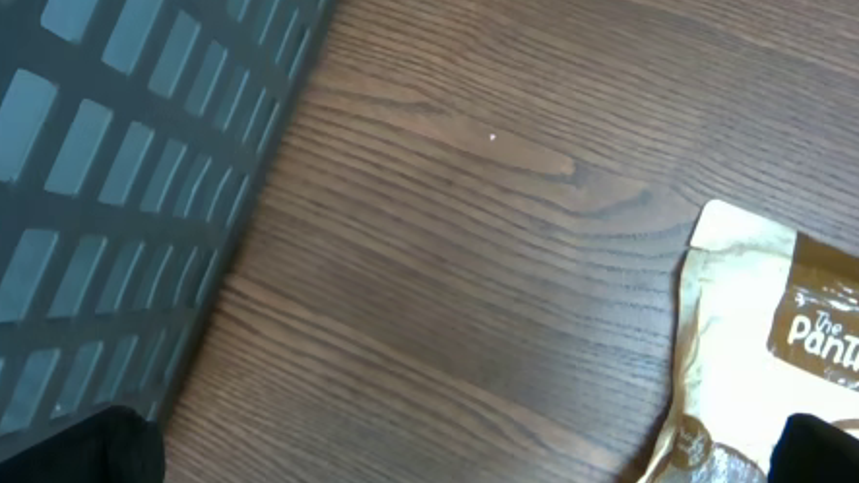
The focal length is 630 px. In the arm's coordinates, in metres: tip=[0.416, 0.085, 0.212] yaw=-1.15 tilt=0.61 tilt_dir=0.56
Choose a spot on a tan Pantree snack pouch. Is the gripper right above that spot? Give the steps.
Tan Pantree snack pouch: at (832, 336)
Going straight down, the gripper lands at: (492, 358)
Error right in the image ≈ 0.149 m
Error up in the image ≈ 0.013 m
Image right, in the arm's axes = (cos(yaw), sin(yaw)) = (cos(-1.15), sin(-1.15)) = (0.408, -0.913)
Image up, in the arm's axes = (-sin(yaw), cos(yaw)) = (0.913, 0.408)
Move = error right × image right + error up × image up = 0.149 × (0.408, -0.913) + 0.013 × (0.913, 0.408) = (0.073, -0.131) m
New position = tip + move = (0.416, 0.085) + (0.073, -0.131) = (0.489, -0.046) m
Distance to move = √(0.073² + (-0.131)²) = 0.150 m
Lined up (within 0.02 m)? 0.150 ≥ 0.02, so no
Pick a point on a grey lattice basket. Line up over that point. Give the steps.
Grey lattice basket: at (78, 12)
Going straight down, the gripper lands at: (492, 358)
Error right in the image ≈ -0.093 m
Error up in the image ≈ 0.090 m
Image right, in the arm's axes = (cos(yaw), sin(yaw)) = (cos(-1.15), sin(-1.15)) = (0.408, -0.913)
Image up, in the arm's axes = (-sin(yaw), cos(yaw)) = (0.913, 0.408)
Move = error right × image right + error up × image up = -0.093 × (0.408, -0.913) + 0.090 × (0.913, 0.408) = (0.044, 0.122) m
New position = tip + move = (0.416, 0.085) + (0.044, 0.122) = (0.460, 0.207) m
Distance to move = √(0.044² + 0.122²) = 0.130 m
Lined up to begin with (within 0.02 m)? 0.130 ≥ 0.02, so no
